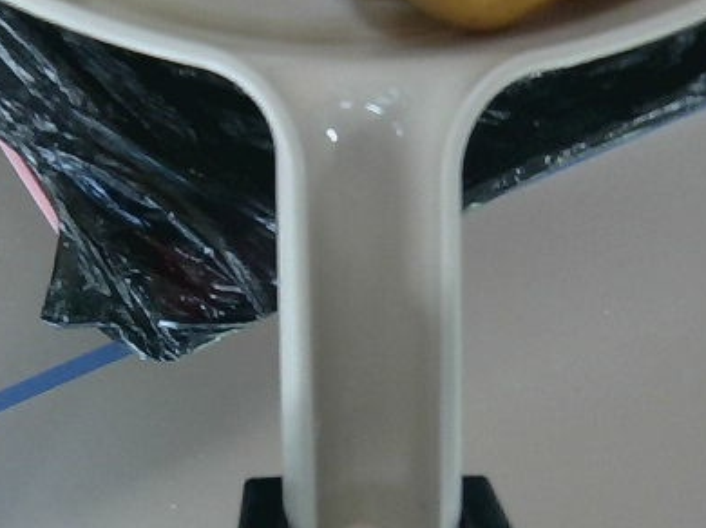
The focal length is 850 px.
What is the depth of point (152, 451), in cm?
43.4
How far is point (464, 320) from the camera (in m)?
0.416
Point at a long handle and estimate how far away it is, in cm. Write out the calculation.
Location: (364, 140)
Opposite edges: (283, 411), (458, 411)
Apparent span = 458 − 283 = 175 px
Actual span ≈ 2.9 cm
Distance = focal length × actual span / apparent span = 850 × 2.9 / 175 = 14.1 cm
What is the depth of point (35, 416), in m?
0.428
